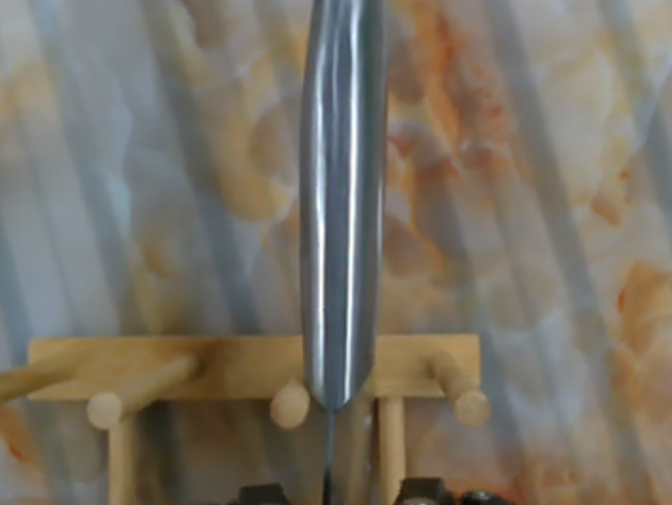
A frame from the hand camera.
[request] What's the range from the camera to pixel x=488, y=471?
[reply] Maybe 0.308 m.
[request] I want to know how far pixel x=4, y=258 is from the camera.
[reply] Its depth is about 0.320 m.
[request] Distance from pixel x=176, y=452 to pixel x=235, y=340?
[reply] It's about 0.049 m.
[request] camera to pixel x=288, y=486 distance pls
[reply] It's about 0.310 m away.
